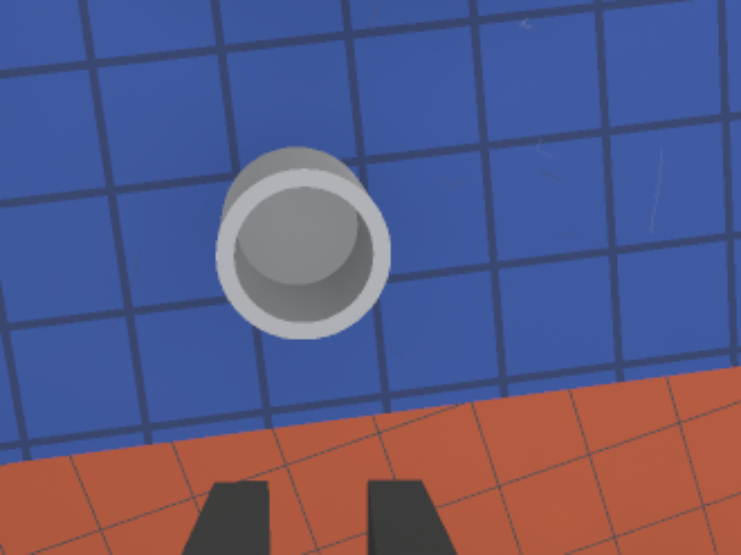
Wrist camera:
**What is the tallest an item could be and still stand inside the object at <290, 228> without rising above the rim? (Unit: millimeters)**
Approximately 29 mm.

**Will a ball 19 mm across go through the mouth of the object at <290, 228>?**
Yep.

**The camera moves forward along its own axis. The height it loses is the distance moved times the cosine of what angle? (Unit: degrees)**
Approximately 17 deg.

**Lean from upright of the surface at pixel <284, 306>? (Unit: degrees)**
Approximately 0 deg.

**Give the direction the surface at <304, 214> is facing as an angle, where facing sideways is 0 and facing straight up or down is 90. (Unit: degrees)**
Approximately 90 deg.

